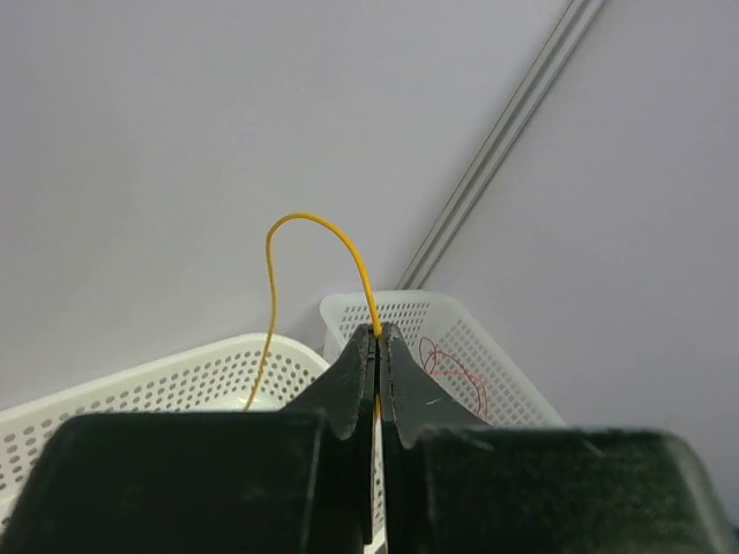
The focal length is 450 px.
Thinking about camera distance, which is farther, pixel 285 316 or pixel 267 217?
pixel 285 316

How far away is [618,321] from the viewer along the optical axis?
0.572 m

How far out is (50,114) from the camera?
220 mm

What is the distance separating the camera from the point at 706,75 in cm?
47.7

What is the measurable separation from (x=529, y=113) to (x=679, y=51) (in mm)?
166

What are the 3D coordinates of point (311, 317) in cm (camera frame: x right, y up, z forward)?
(-8.3, -5.2, 58.4)

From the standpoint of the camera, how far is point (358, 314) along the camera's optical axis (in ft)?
2.012

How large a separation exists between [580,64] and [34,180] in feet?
1.871

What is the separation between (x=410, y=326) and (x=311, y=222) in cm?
30.6

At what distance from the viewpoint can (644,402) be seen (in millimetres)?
568

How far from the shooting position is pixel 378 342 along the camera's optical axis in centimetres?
12.5

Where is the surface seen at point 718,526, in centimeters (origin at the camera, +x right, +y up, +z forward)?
(2.2, -1.6, 2.9)

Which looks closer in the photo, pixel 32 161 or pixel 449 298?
pixel 32 161

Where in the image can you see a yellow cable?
(359,263)

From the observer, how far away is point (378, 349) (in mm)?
119

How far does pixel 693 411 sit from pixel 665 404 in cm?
2.9

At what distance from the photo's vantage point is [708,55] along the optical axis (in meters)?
0.473

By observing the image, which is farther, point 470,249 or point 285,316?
point 470,249
